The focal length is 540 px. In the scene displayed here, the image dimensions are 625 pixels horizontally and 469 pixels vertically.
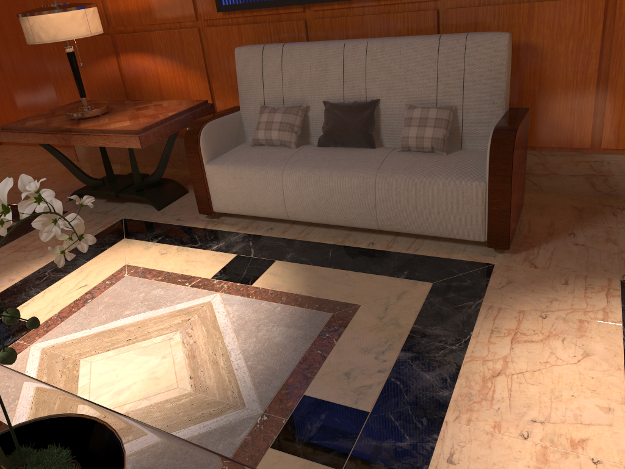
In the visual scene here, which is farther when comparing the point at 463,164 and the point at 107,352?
the point at 463,164

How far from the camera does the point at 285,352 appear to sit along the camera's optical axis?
208 centimetres

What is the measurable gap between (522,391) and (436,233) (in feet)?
3.27

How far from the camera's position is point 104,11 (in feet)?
12.8

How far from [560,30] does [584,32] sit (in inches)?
4.2

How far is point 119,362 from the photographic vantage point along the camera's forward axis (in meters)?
2.14

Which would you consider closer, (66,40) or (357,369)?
(357,369)

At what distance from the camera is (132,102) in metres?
3.79

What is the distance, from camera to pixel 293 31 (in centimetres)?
331

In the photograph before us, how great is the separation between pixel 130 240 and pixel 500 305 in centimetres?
207

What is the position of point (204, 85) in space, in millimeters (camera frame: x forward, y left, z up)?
(3771, 751, 890)

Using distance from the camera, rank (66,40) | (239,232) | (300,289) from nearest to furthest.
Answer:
(300,289), (239,232), (66,40)

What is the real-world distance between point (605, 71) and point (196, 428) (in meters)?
2.50

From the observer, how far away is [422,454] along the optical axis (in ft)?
5.21

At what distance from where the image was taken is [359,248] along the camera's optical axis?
2.75m

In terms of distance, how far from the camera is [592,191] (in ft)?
9.82

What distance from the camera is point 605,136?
110 inches

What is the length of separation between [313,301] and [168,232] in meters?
1.23

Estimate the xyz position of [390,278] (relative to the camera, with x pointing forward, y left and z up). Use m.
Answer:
(2.47, -0.36, -0.30)

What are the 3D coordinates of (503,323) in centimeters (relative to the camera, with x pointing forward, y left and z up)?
(209, -74, -43)

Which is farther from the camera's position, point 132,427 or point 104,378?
point 104,378

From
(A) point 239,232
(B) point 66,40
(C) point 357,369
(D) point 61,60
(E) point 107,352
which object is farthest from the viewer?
(D) point 61,60

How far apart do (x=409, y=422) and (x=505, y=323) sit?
24.7 inches
